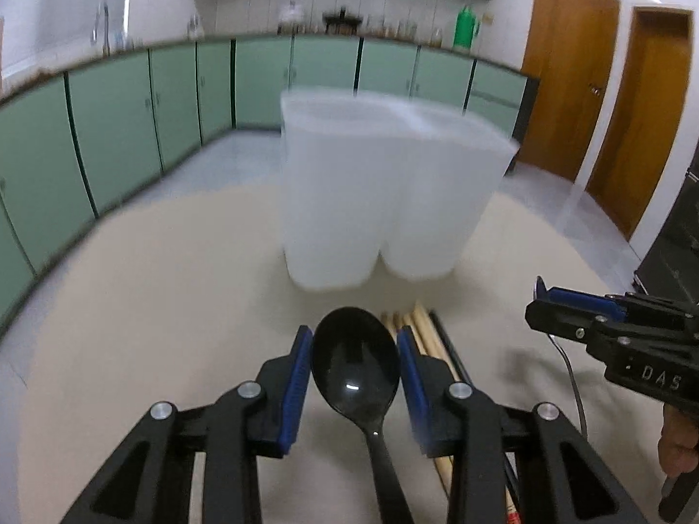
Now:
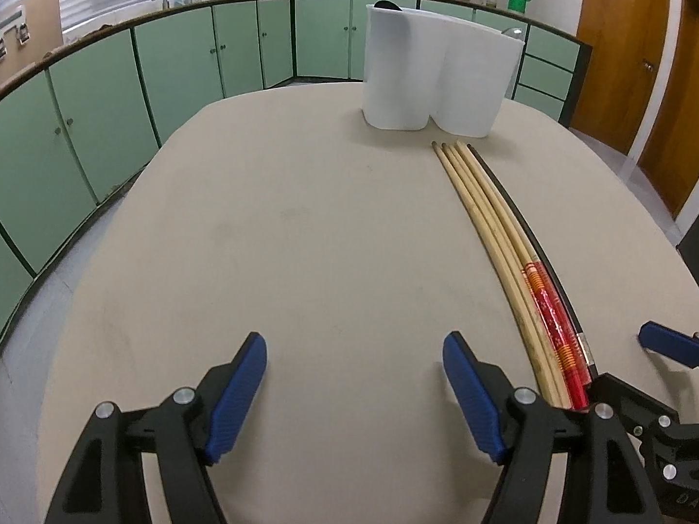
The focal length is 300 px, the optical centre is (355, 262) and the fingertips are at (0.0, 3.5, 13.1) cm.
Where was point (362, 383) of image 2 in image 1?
out of view
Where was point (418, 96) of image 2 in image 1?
[361, 240]
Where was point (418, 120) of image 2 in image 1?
[362, 269]
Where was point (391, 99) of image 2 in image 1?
[324, 248]
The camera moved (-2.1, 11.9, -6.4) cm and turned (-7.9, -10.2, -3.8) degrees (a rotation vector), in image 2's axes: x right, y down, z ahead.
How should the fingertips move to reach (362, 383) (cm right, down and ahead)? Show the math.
Match in image 1: out of view, so can't triangulate
Depth by eye ≈ 12.1 cm
Right of the camera ≈ 0.3 cm
Down from the camera ≈ 5.2 cm
From the fingertips = (right, down, depth) - fingertips = (0.3, 5.2, 12.1) - (0.0, 3.5, 13.1) = (0.3, 1.7, -1.0) cm
Between the fingers? maybe
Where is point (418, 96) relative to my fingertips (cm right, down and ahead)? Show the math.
Match in image 1: (361, 240)
Lens distortion: too large to triangulate
Depth by eye ≈ 24.9 cm
Right of the camera ≈ 5.9 cm
Down from the camera ≈ -15.7 cm
From the fingertips = (right, down, depth) - fingertips = (5.9, -15.7, 24.9) - (0.0, 3.5, 13.1) = (5.9, -19.2, 11.8) cm
Between the fingers? no
